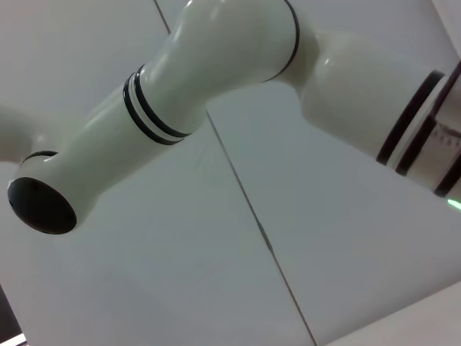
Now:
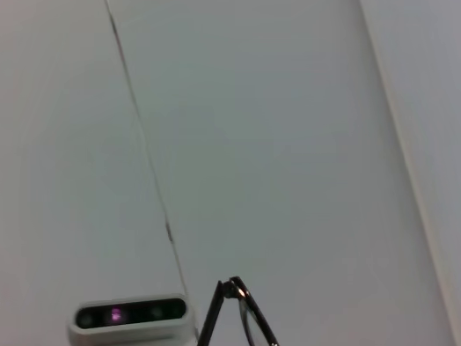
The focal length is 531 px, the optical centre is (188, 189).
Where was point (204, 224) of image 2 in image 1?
[255, 136]
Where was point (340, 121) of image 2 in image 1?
[376, 8]
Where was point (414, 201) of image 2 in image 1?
out of view
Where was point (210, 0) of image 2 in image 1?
out of view
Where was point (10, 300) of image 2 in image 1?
[82, 239]
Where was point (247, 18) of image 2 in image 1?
out of view
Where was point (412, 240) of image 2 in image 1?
out of view
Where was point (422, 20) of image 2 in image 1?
out of view
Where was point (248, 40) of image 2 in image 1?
out of view
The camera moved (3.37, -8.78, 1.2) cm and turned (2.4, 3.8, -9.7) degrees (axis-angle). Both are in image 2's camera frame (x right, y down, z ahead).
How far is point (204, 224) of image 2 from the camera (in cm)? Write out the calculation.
In image 1: (255, 136)
Lens distortion: small
Without the rotation = (255, 136) rotated by (-2.4, -3.8, 9.7) degrees = (225, 168)
Parallax in y = 168 - 224 = -56 px
Pixels from centre = 168 - 189 = -21 px
Depth = (focal length * move down - pixels from centre * move ahead) / parallax = (531 * (-8.78) - (-21) * 1.2) / (-56) = (-4662.18 - (-25.2)) / (-56) = -4636.98 / (-56) = 82.8 cm
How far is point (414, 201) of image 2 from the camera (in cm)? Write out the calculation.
In image 1: out of view, so can't triangulate
Estimated depth: about 85.5 cm
